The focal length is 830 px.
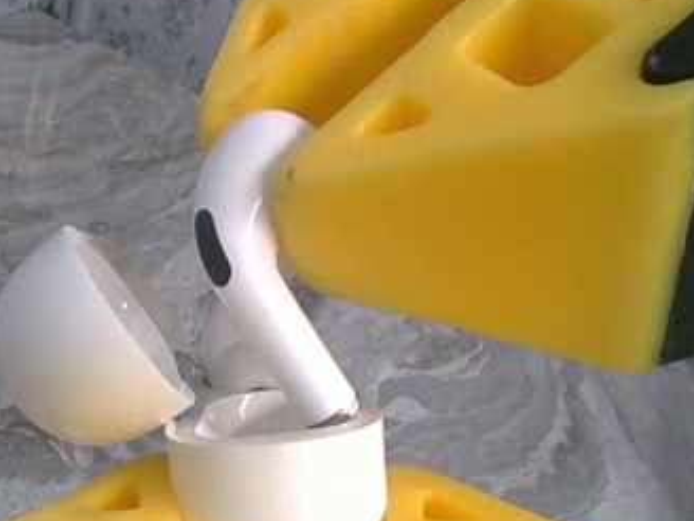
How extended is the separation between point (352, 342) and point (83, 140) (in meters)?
0.27

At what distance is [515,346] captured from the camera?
61.4 cm

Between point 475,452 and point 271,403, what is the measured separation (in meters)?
0.45

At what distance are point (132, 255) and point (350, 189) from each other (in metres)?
0.49

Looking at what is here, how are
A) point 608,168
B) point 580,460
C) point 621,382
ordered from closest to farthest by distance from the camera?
point 608,168 < point 580,460 < point 621,382

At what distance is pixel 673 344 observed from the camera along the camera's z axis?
0.275ft

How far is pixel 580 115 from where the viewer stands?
2.64 inches

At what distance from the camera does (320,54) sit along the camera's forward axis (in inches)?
3.67

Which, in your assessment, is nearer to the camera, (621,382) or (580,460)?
(580,460)

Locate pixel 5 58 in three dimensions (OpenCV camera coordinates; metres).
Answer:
(-0.298, -0.176, 0.690)

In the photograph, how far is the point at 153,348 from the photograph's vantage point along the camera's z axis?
7.6 centimetres

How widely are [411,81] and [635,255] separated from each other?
2.5 centimetres

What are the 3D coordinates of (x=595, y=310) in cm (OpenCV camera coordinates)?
(2.3, 0.4, 7.9)

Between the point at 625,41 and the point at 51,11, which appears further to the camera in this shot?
the point at 51,11

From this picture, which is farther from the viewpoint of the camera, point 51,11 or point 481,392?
point 51,11

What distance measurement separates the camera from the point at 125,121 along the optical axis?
2.217 ft

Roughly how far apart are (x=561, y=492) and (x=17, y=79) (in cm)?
52.1

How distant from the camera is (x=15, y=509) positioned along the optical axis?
37.3cm

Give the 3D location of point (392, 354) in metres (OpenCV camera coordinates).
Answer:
(0.029, 0.061, 0.558)

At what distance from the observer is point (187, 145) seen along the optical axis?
0.68m

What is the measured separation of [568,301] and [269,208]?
29mm

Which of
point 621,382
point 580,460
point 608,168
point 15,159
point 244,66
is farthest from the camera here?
point 621,382

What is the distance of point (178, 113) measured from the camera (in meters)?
0.72
